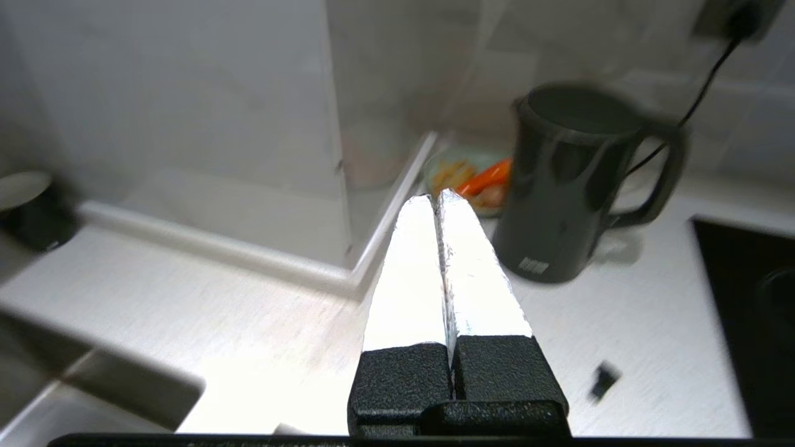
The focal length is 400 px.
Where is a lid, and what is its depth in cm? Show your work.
Pixel: (575, 106)
Edges: (527, 96), (642, 121)
Apparent size = √((642 − 527)² + (121 − 96)²) = 118 px
Real size ≈ 12.2 cm
Depth = focal length × real size ÷ apparent size = 400 × 12.2 ÷ 118 = 41.4 cm
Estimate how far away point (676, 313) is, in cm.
54.3
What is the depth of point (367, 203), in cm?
53.1
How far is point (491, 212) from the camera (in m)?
0.664
